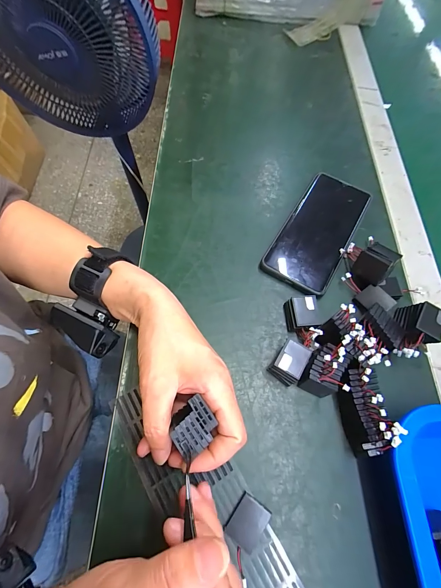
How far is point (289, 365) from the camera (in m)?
0.25
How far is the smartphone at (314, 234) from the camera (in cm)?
33.5
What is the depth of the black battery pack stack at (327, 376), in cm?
25.7
